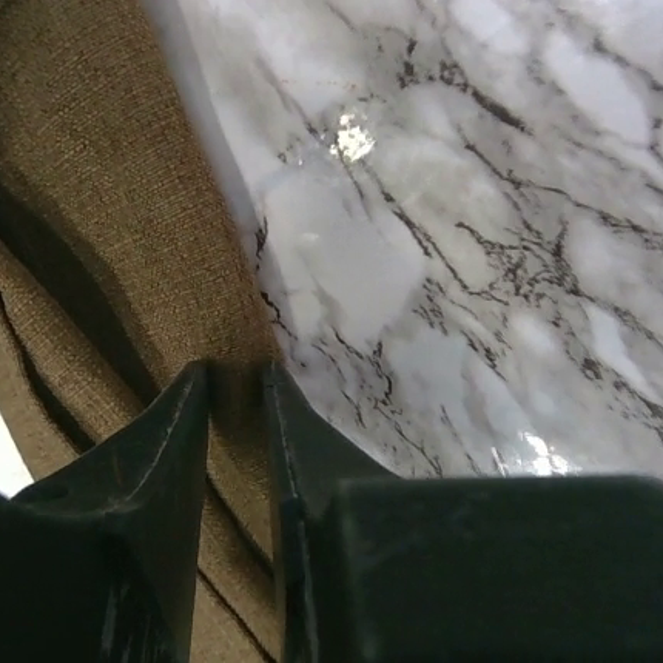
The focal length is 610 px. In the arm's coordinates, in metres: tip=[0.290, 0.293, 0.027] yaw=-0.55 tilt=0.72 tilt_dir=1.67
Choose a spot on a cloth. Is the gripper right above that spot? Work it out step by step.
Cloth: at (104, 278)
Where the gripper would land: (237, 374)
Offset right in the image ~ -0.039 m
Offset up in the image ~ 0.021 m
Image right, in the arm's axes = (cos(yaw), sin(yaw)) = (cos(-0.55), sin(-0.55)) = (0.853, -0.523)
Image up, in the arm's axes = (-sin(yaw), cos(yaw)) = (0.523, 0.853)
Move = offset right * image right + offset up * image up = -0.039 * (0.853, -0.523) + 0.021 * (0.523, 0.853) = (-0.022, 0.038) m
New position = tip + move = (0.290, 0.293) + (-0.022, 0.038) = (0.268, 0.331) m
Length of the move = sqrt((-0.022)**2 + 0.038**2) = 0.044 m
Lined up (within 0.02 m)? 0.044 >= 0.02, so no
